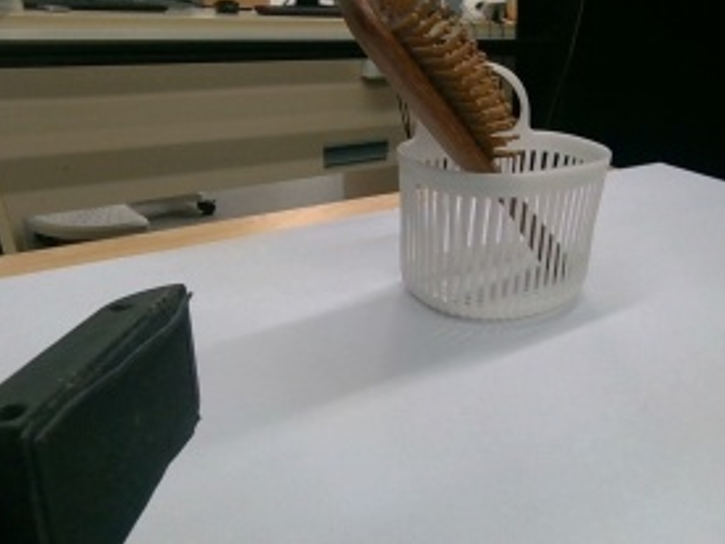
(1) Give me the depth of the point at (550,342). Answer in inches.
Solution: 12.7 in.
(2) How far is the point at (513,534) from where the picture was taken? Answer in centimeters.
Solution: 20.3 cm.
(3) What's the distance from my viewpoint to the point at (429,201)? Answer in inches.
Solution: 12.5 in.
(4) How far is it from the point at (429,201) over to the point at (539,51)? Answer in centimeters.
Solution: 131.5 cm.
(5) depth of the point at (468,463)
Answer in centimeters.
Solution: 23.6 cm.
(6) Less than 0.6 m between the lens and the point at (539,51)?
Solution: Nope.
